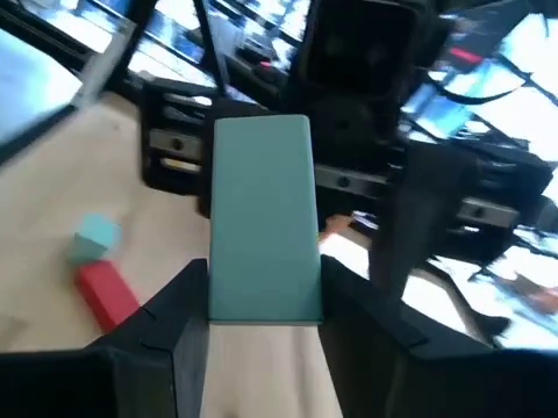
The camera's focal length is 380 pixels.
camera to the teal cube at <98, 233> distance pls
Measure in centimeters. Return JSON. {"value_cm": 29.7}
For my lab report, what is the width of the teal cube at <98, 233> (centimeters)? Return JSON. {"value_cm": 2.7}
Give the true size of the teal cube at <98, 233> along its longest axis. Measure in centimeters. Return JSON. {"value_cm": 3.9}
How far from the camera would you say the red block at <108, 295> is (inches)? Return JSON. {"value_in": 11.0}
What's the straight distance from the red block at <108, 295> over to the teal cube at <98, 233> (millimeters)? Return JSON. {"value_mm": 50}
